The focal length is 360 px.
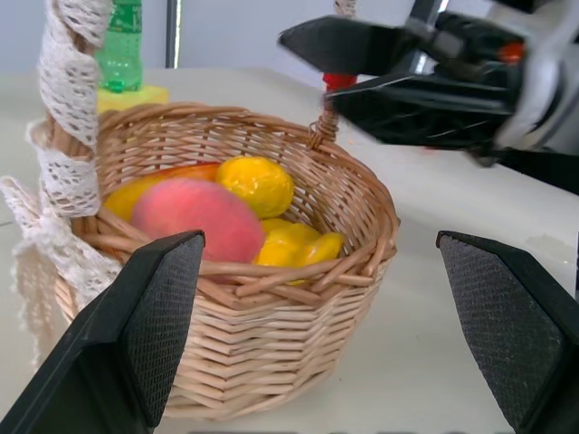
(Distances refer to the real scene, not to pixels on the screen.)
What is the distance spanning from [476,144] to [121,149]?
0.697 ft

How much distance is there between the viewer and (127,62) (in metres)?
0.418

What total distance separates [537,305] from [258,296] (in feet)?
0.312

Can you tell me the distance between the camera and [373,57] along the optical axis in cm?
20.7

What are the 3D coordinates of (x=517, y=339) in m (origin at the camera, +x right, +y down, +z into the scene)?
(0.045, 0.024, 0.069)

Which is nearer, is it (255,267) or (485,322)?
(485,322)

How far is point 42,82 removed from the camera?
0.370ft

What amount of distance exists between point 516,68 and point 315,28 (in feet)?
0.326

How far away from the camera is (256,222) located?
0.208 metres

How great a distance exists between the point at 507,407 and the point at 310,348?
113 millimetres

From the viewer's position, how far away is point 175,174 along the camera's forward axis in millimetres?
264

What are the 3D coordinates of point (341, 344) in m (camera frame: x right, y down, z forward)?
(0.028, 0.070, 0.196)

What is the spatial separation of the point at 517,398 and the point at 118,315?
0.077 meters

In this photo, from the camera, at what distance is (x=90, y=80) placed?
11.2 centimetres

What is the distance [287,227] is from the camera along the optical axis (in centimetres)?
24.9

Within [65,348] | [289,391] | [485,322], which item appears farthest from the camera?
[289,391]

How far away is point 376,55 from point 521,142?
92 millimetres

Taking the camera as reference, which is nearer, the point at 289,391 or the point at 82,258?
the point at 82,258

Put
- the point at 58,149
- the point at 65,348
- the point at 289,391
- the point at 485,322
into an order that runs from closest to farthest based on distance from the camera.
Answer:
the point at 65,348, the point at 485,322, the point at 58,149, the point at 289,391

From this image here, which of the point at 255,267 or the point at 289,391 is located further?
the point at 289,391

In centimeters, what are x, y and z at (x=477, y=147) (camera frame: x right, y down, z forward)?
(8.2, -3.1, 15.5)

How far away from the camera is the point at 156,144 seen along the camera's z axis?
260mm

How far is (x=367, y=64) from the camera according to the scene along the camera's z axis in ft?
0.686
